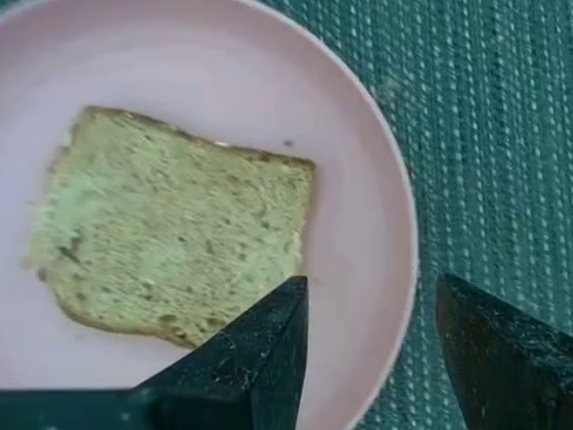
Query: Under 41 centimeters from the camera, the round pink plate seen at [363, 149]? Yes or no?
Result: yes
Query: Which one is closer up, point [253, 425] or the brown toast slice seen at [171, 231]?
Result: point [253, 425]
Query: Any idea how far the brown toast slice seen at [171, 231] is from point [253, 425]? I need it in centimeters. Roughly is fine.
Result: ~14 centimeters
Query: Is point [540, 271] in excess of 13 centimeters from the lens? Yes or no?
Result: yes
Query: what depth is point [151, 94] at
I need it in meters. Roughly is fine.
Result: ~0.20 meters
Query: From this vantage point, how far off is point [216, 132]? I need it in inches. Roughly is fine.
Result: ~8 inches
